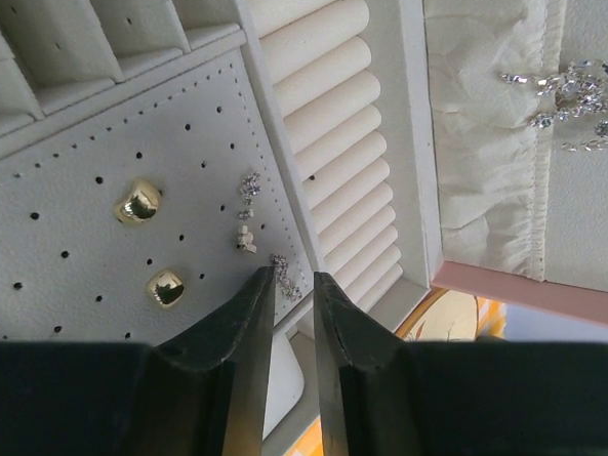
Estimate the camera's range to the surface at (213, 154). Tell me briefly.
Along the camera's viewing axis, the surface at (213, 154) is 0.121 metres out.
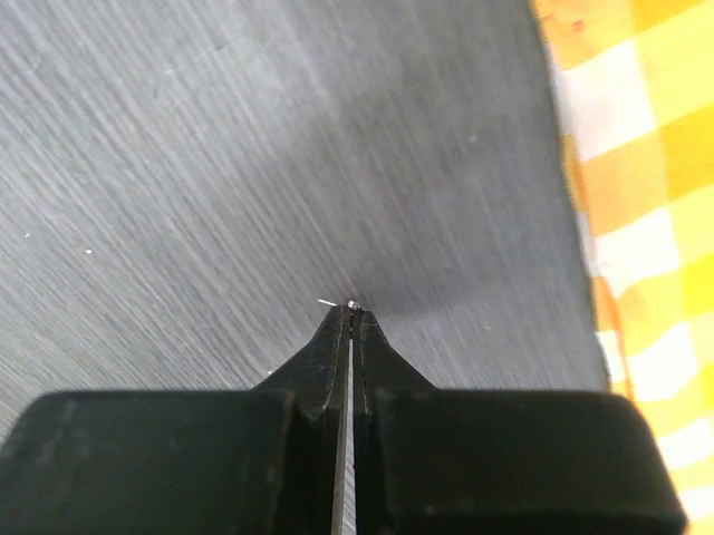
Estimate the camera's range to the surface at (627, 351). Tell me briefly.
Along the camera's viewing axis, the surface at (627, 351) is 0.157 metres out.
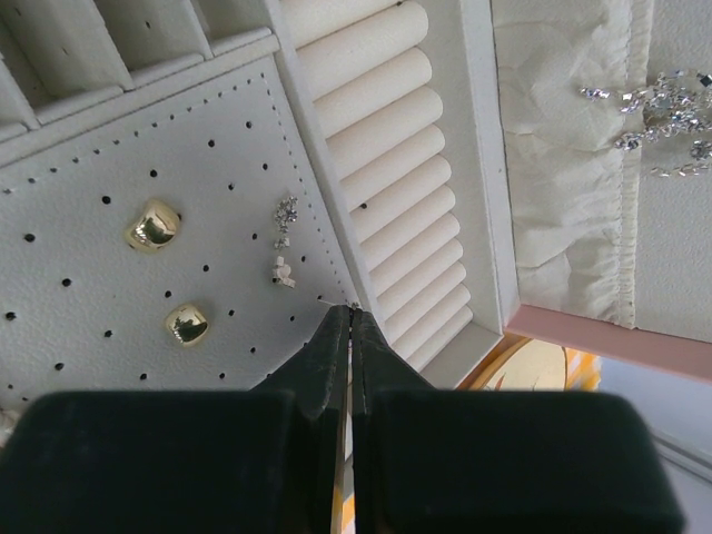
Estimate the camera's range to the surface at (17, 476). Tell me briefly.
Along the camera's viewing axis, the surface at (17, 476) is 0.030 metres out.
